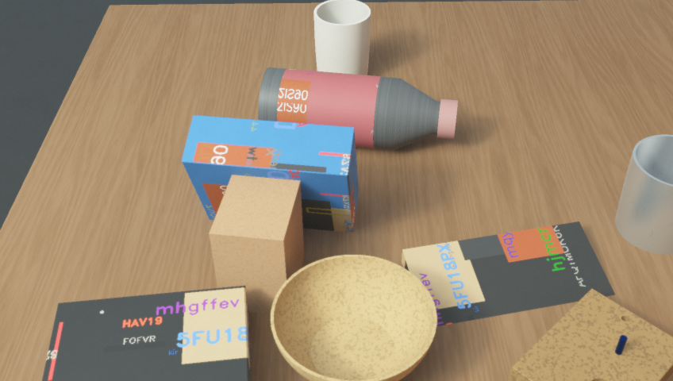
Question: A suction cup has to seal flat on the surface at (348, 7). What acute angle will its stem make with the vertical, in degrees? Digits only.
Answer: 90

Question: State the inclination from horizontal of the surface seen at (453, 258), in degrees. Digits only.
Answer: 12

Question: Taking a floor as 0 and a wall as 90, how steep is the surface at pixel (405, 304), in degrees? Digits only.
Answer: 57

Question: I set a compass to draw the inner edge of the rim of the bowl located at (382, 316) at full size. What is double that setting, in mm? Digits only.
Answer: 89

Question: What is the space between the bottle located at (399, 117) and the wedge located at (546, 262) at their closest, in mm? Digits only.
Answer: 100

